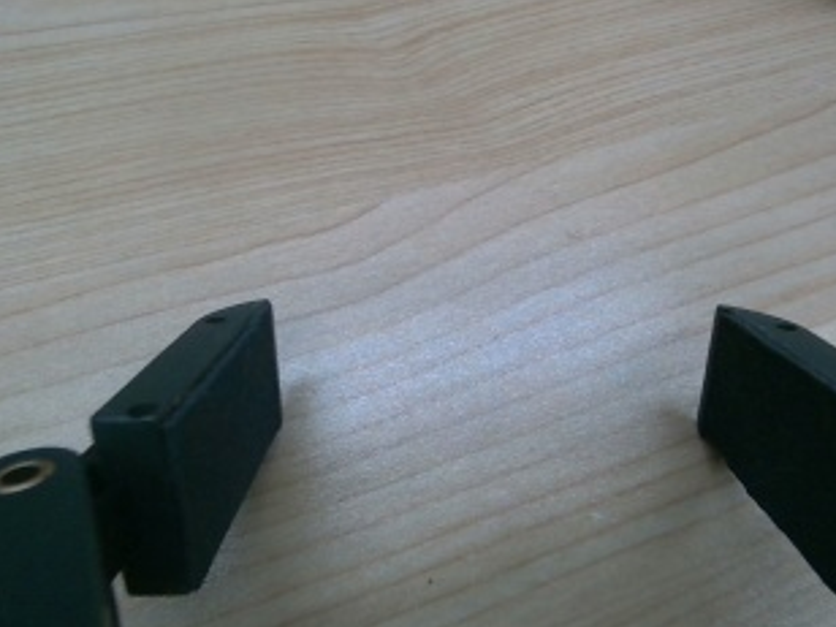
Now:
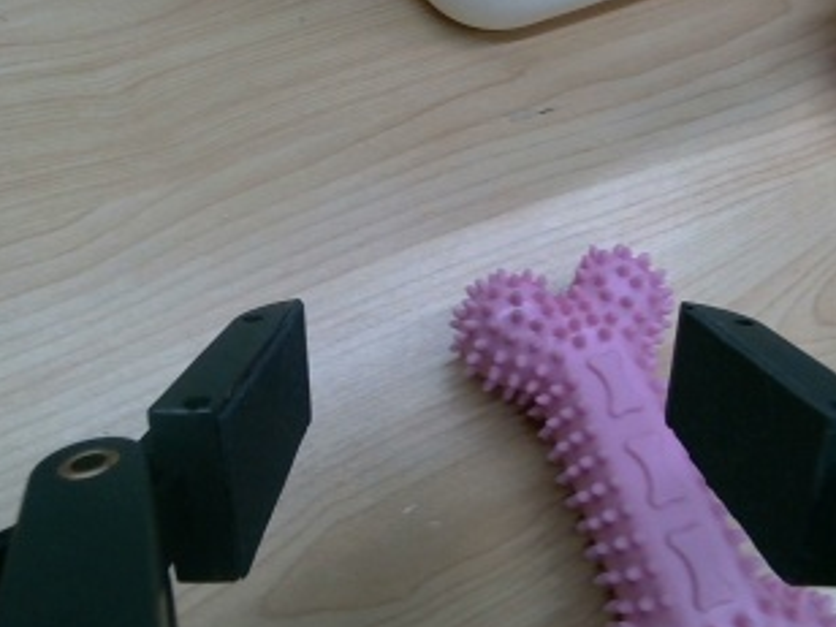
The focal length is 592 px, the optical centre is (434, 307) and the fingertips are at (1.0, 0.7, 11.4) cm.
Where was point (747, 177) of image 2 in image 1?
out of view
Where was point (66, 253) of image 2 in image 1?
[343, 267]
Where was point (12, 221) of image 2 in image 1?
[265, 211]
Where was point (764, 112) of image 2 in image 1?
out of view
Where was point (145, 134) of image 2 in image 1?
[438, 104]
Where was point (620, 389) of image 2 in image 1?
out of view
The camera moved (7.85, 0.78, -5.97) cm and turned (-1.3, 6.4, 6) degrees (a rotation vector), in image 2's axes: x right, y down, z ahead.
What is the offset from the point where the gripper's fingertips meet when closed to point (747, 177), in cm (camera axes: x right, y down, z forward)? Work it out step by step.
In image 1: out of view, so can't triangulate
Estimated depth ~ 20.3 cm
Right of the camera = (x - centre x) * depth / focal length = (747 - 434) * 20.3 / 592 = 10.7 cm
Down from the camera = (y - centre y) * depth / focal length = (177 - 307) * 20.3 / 592 = -4.5 cm
From the fingertips = (right, down, depth) - fingertips = (10.7, -4.5, 20.3) - (1.0, 0.7, 11.4) = (9.7, -5.2, 8.9) cm
Is that point where the fingertips would close? no
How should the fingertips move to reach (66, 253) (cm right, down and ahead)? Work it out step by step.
In image 1: (343, 267)
Lens distortion: small
Corrected for the turn = (343, 267) rotated by (1.3, -6.4, -6) degrees = (269, 266)
Disparity in x = 269 - 66 = 203 px
Pixels from centre = 269 - 434 = -165 px
Depth = (focal length * move right - pixels from centre * move ahead) / disparity = (592 * 7.85 - (-165) * (-5.97)) / 203 = (4647.2 - 985.05) / 203 = 3662.15 / 203 = 18.0 cm
Right of the camera = (x - centre x) * depth / focal length = (66 - 434) * 18.0 / 592 = -11.2 cm
Down from the camera = (y - centre y) * depth / focal length = (253 - 307) * 18.0 / 592 = -1.6 cm
From the fingertips = (right, down, depth) - fingertips = (-11.2, -1.6, 18.0) - (1.0, 0.7, 11.4) = (-12.2, -2.3, 6.6) cm
Is that point where the fingertips would close? no
